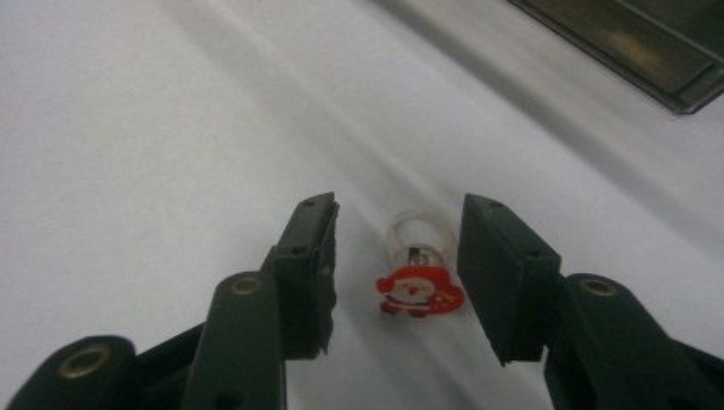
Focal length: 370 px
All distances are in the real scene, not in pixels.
The spot at 593,195 lies at a distance from the spot at 227,79 of about 14.4 cm.
Of the spot at 108,207 and the spot at 227,79, the one in front from the camera's view is the spot at 108,207.
The vector from the spot at 429,164 to the spot at 248,93 has a length of 7.5 cm.
The spot at 429,164 is at a depth of 13.4 cm.
